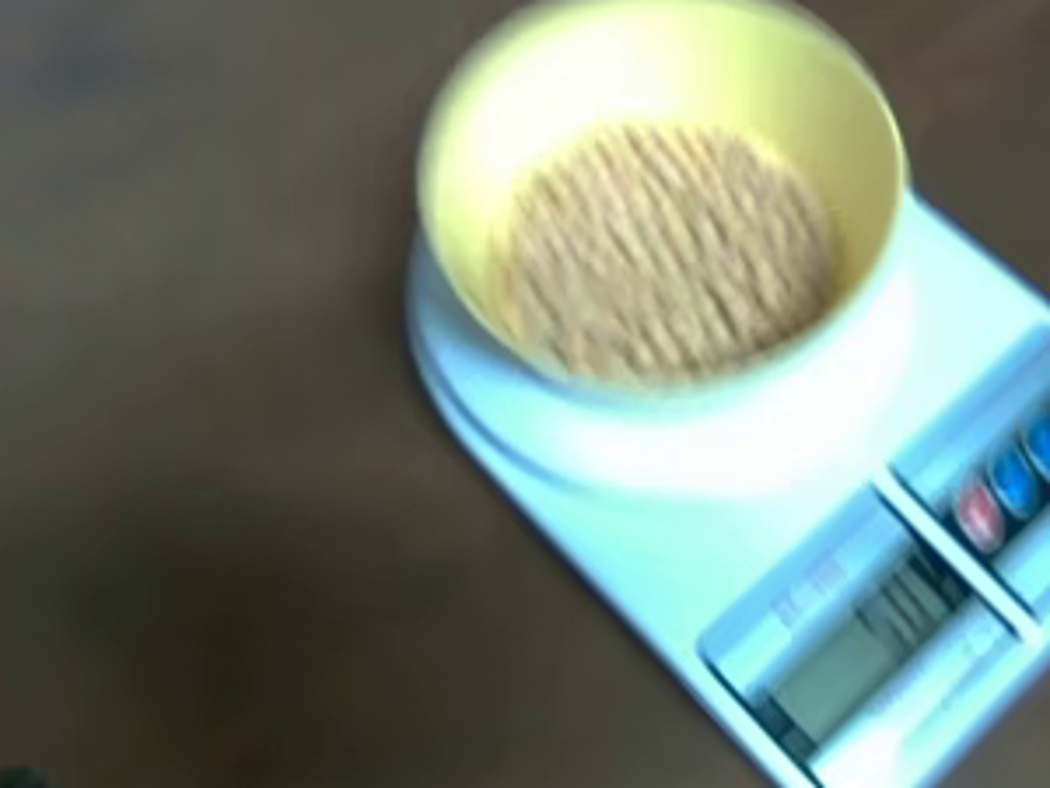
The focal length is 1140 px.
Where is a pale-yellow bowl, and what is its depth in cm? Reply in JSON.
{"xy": [649, 43], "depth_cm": 31.3}
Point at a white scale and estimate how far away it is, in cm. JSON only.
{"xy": [859, 530], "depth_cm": 30.5}
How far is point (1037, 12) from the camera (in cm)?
40.3
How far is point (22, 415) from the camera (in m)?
0.353
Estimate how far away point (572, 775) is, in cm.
30.1
